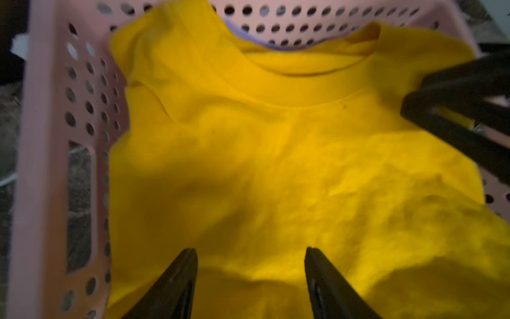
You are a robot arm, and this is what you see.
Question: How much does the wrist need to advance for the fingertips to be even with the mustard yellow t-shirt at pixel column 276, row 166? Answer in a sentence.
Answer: Projected onto the approach axis, the distance from the fingertips to the mustard yellow t-shirt at pixel column 276, row 166 comes to 0.058 meters.

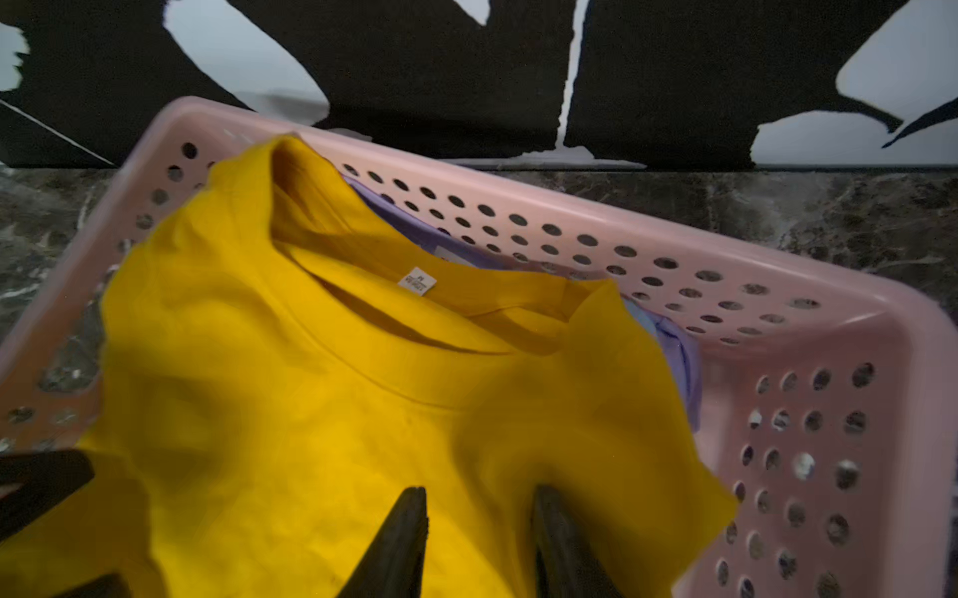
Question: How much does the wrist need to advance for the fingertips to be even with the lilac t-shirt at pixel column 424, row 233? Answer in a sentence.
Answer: Projected onto the approach axis, the distance from the fingertips to the lilac t-shirt at pixel column 424, row 233 comes to 0.116 meters.

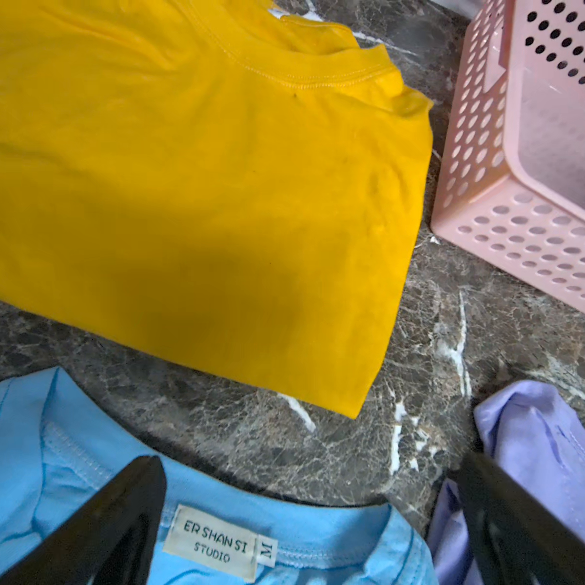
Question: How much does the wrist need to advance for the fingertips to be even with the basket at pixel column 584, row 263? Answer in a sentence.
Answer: Projected onto the approach axis, the distance from the fingertips to the basket at pixel column 584, row 263 comes to 0.137 meters.

